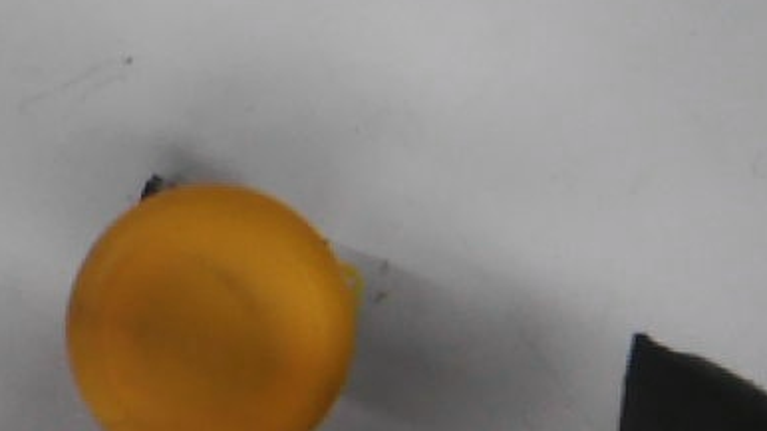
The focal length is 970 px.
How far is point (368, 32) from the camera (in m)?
0.20
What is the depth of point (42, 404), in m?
0.20
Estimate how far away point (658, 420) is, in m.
0.10
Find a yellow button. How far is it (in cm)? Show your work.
Pixel: (211, 306)
Opposite edges: (108, 228), (309, 429)
Size in the image = sqrt((309 - 108)^2 + (429 - 228)^2) = 284 px
Real size ≈ 3.9 cm
Depth = focal length * real size / size in the image = 970 * 3.9 / 284 = 13.3 cm
